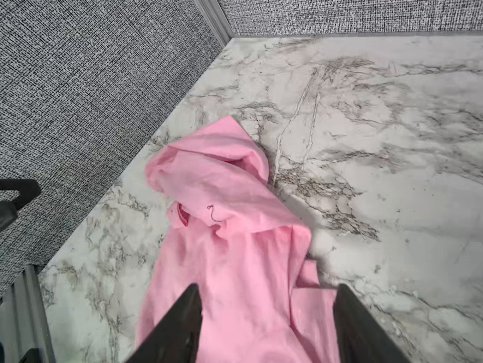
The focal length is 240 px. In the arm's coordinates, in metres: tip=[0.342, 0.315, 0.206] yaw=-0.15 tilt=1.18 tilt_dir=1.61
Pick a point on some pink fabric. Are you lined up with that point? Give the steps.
Pink fabric: pixel (237, 240)
Where the gripper would land if lowered straight down: (348, 336)
Gap right in the image ~ -0.114 m
Gap up in the image ~ 0.097 m
Image right, in the arm's axes = (cos(yaw), sin(yaw)) = (cos(-0.15), sin(-0.15)) = (0.989, -0.149)
Image up, in the arm's axes = (-sin(yaw), cos(yaw)) = (0.149, 0.989)
Move = gap right * image right + gap up * image up = -0.114 * (0.989, -0.149) + 0.097 * (0.149, 0.989) = (-0.098, 0.113) m
New position = tip + move = (0.342, 0.315) + (-0.098, 0.113) = (0.244, 0.428) m
Length of the move = sqrt((-0.098)**2 + 0.113**2) = 0.150 m
Lined up (within 0.02 m)? 0.150 >= 0.02, so no
